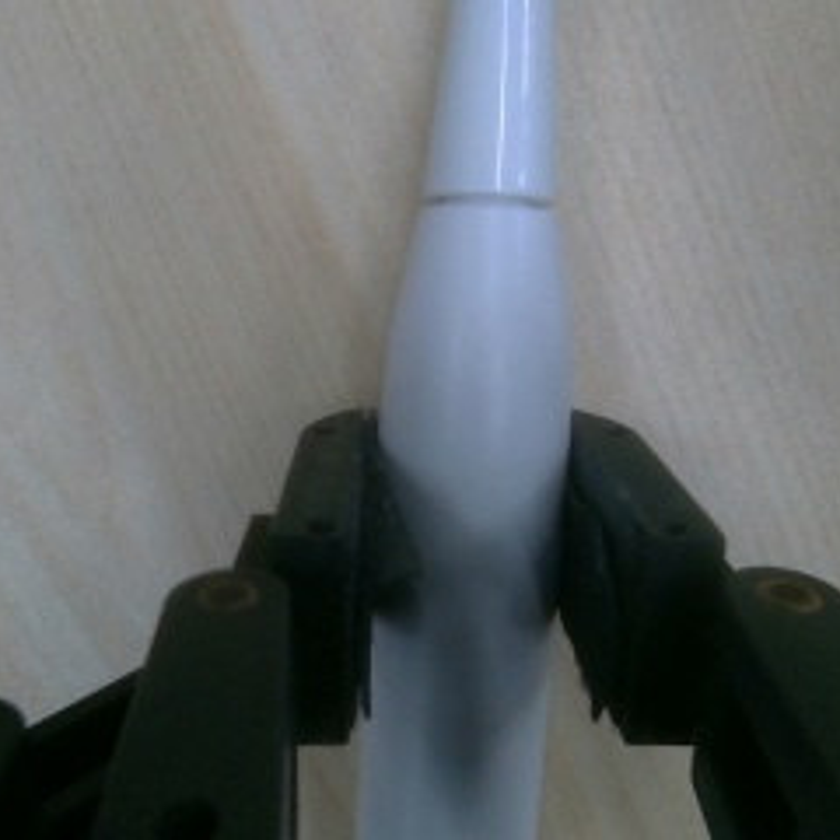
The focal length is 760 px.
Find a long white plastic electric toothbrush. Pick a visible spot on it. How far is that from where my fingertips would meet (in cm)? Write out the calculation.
Where the fingertips would meet: pixel (450, 464), depth ≈ 11.2 cm
Long white plastic electric toothbrush: pixel (477, 379), depth ≈ 8.1 cm
Forward = object depth - fingertip depth = 8.1 - 11.2 = -3.1 cm
Right of the fingertips ≈ 0.0 cm
Down from the fingertips ≈ -1.1 cm
Straight-line distance = √(forward² + right² + down²) = √((-3.1)² + 0.0² + (-1.1)²) = 3.3 cm
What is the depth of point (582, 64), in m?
0.10
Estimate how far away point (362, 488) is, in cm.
8.1
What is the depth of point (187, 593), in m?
0.07
